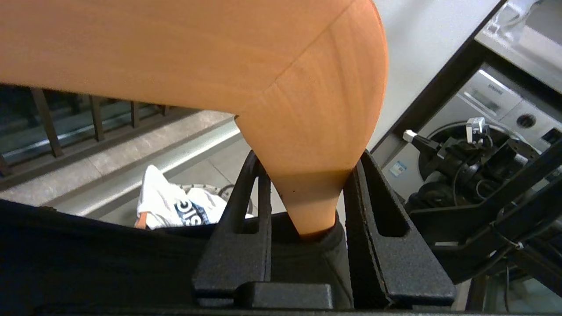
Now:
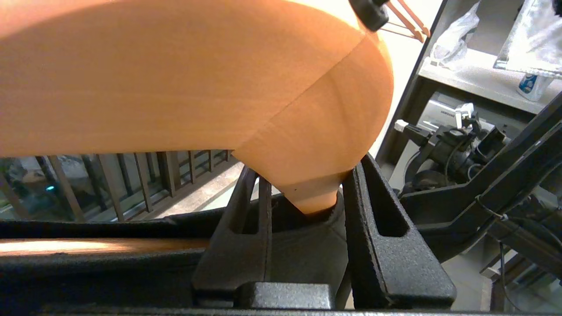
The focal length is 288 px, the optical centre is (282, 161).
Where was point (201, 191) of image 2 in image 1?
[197, 117]
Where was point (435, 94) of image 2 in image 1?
[484, 65]
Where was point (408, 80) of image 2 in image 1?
[464, 40]
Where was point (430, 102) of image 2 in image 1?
[479, 72]
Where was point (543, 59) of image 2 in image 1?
out of view
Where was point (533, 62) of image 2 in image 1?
out of view
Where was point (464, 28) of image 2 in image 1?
out of view
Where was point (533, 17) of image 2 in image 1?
out of view
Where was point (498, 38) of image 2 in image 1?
out of view
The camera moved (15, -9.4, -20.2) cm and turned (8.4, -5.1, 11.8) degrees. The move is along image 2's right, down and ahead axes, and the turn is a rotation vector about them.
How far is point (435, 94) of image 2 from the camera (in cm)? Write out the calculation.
In image 1: (484, 65)
Lens distortion: small
Corrected for the turn = (484, 65) rotated by (-8.4, 5.1, -11.8) degrees = (493, 63)
Parallax in x = 493 - 435 = 58 px
Pixels from centre = 493 - 282 = 211 px
Depth = (focal length * move right - pixels from centre * move ahead) / parallax = (288 * 15 - 211 * (-20.2)) / 58 = (4320 - (-4262.2)) / 58 = 8582.2 / 58 = 148.0 cm
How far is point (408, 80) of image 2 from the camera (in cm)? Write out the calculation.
In image 1: (464, 40)
Lens distortion: small
Corrected for the turn = (464, 40) rotated by (-8.4, 5.1, -11.8) degrees = (465, 45)
Parallax in x = 465 - 408 = 57 px
Pixels from centre = 465 - 282 = 183 px
Depth = (focal length * move right - pixels from centre * move ahead) / parallax = (288 * 15 - 183 * (-20.2)) / 57 = (4320 - (-3696.6)) / 57 = 8016.6 / 57 = 140.6 cm
